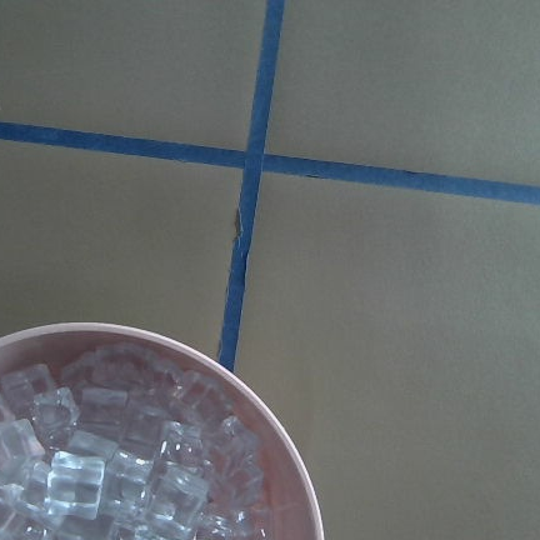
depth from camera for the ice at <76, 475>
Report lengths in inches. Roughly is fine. Somewhere near 10 inches.
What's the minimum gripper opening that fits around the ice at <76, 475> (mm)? Something like 25 millimetres.
